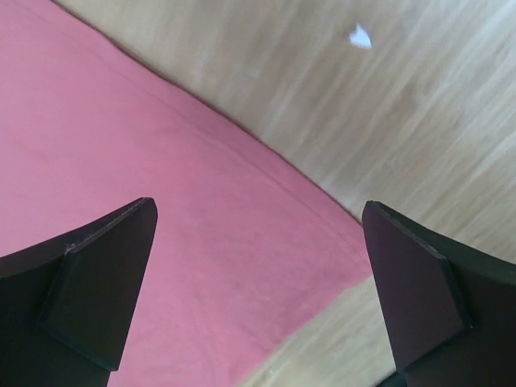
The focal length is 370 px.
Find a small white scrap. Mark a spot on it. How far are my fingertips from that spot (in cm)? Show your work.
Where the fingertips would meet: at (256, 207), depth: about 14.9 cm
Small white scrap: at (358, 37), depth: about 18.2 cm
Forward = object depth - fingertip depth = 18.2 - 14.9 = 3.3 cm
Right of the fingertips: about 5.0 cm
Down from the fingertips: about -8.1 cm
Total distance = sqrt(forward^2 + right^2 + down^2) = sqrt(3.3^2 + 5.0^2 + (-8.1)^2) = 10.1 cm
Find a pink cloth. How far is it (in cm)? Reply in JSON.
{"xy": [77, 133], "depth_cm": 25.4}
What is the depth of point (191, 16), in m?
0.201
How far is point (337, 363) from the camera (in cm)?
27.2
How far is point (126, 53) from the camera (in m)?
0.221
